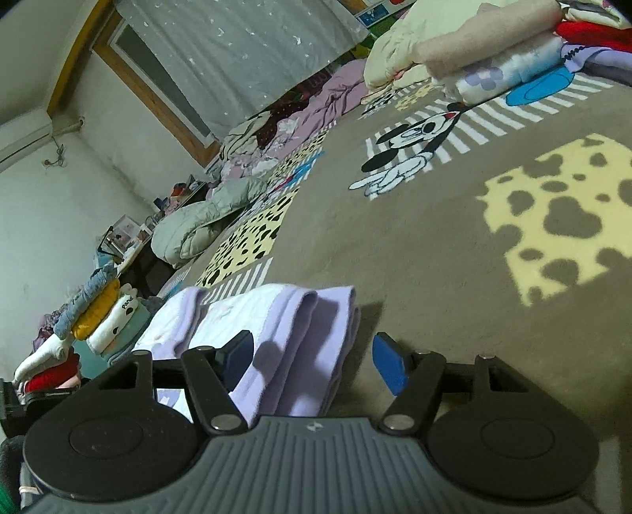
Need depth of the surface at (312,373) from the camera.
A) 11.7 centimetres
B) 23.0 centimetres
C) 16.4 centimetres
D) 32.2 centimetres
C)
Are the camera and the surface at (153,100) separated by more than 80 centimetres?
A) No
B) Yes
B)
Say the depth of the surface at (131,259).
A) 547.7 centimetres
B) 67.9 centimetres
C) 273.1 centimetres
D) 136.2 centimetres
D)
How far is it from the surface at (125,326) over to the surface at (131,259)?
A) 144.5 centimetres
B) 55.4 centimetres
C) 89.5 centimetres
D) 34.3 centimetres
C)
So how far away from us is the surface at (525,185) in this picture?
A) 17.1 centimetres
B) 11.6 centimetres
A)
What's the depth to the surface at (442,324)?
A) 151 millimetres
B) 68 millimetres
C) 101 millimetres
A)
